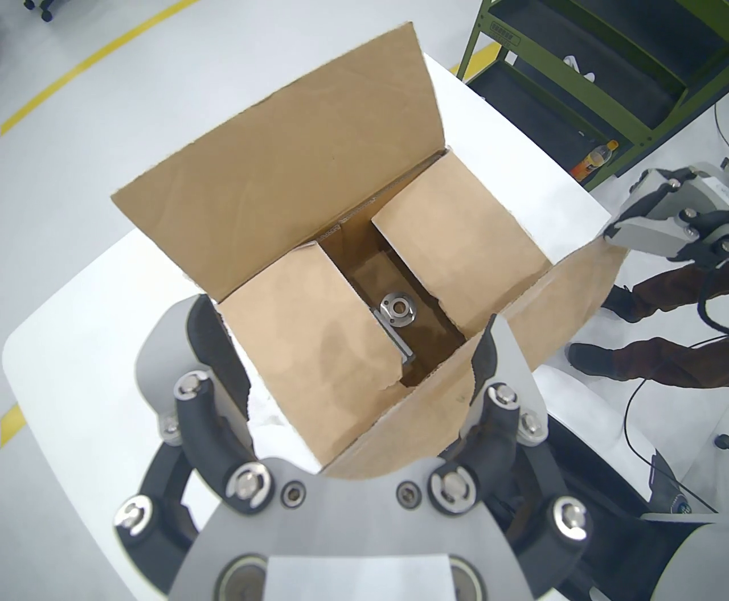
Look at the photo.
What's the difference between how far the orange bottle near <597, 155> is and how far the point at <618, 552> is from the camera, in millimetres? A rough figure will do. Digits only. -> 442
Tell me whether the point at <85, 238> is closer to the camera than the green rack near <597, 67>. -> No
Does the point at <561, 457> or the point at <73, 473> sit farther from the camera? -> point at <561, 457>
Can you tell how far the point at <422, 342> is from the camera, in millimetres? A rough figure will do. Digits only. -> 413
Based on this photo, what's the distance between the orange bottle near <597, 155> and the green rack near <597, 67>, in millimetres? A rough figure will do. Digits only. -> 285
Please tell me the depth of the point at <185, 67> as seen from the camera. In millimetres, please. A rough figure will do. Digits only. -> 1295
